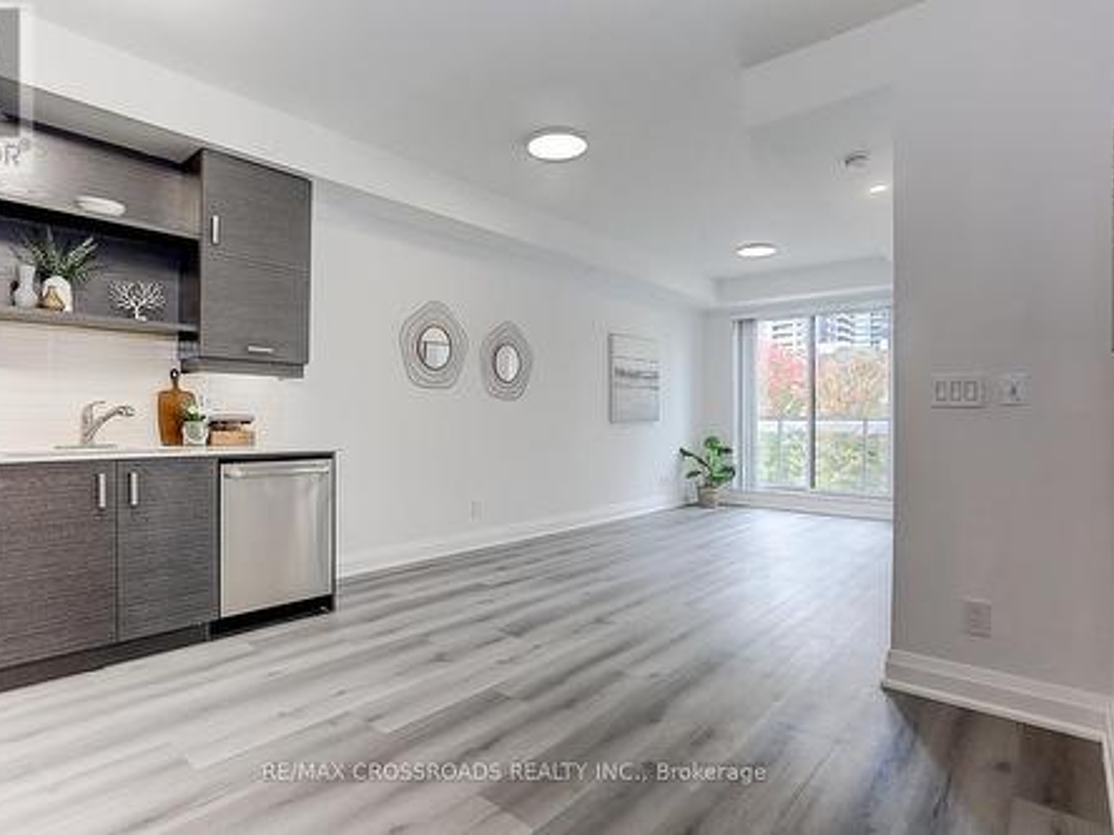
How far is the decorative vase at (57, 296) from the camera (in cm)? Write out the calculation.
Endpoints: (57, 275), (57, 310)
Actual size: about 16.3 cm
Apparent size = 310 - 275 = 35 px
Focal length: about 640 px
Distance from the camera = focal length * actual size / apparent size = 640 * 16.3 / 35 = 298.1 cm
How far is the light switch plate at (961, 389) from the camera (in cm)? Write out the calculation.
Endpoints: (932, 391), (985, 391)
Actual size: about 19.9 cm
Apparent size = 985 - 932 = 53 px
Distance from the camera = focal length * actual size / apparent size = 640 * 19.9 / 53 = 240.3 cm
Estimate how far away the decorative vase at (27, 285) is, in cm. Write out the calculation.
Endpoints: (24, 263), (25, 308)
Actual size: about 20.6 cm
Apparent size = sqrt((25 - 24)^2 + (308 - 263)^2) = 45 px
Distance from the camera = focal length * actual size / apparent size = 640 * 20.6 / 45 = 293.0 cm
